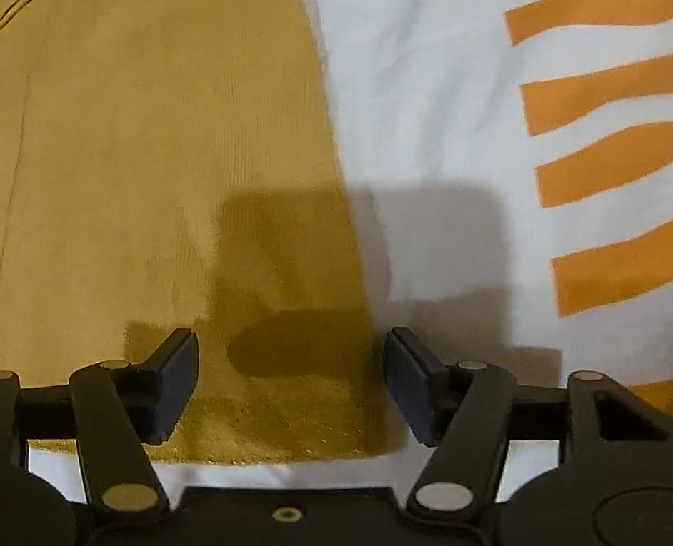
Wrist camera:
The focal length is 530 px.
What's the z-distance of point (595,108) from the camera? No need to be exact.

~13 cm

What's the z-distance of point (16,97) from the camera? No need to be exact.

~27 cm

What's the z-distance of the bed at (426,36) from the camera? No need to be exact.

~16 cm

What's the z-distance of point (389,375) from the camera? No need to be exact.

~13 cm

What's the z-distance of point (470,211) from the camera? No need to be exact.

~14 cm

What's the z-distance of point (322,317) from the camera? No need to be exact.

~16 cm

What's the range from the camera to point (287,154)? No need to be exact.

~17 cm

